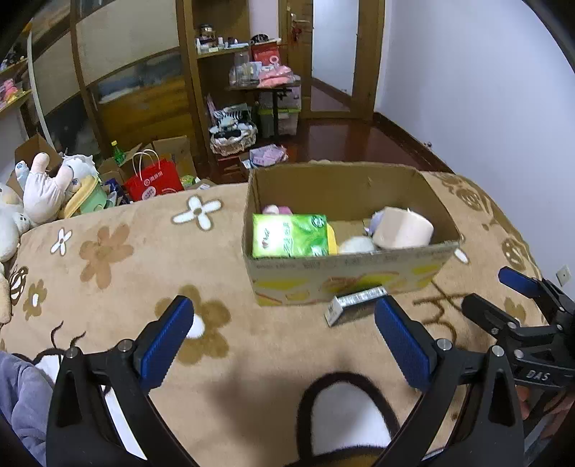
Along the camera's viewing axis, the point at (362,366) is 8 inches out.
Of the cardboard box located at (344,276) and the red bag located at (155,179), the one nearer the lens is the cardboard box.
The camera sees the label located at (355,301) at a depth of 9 inches.
Judging by eye, the green tissue pack located at (289,239) is 8 inches from the camera.
Between the point at (193,204) and the point at (339,382), the more distant from the lens is the point at (193,204).
Of the pair the pink swirl-roll plush located at (402,228) and the point at (358,124), the one farther out is the point at (358,124).
The range from the camera to the point at (350,333) is 10 inches.
The distance separating the green tissue pack located at (289,239) and the pink swirl-roll plush located at (402,228) is roughly 5 inches.
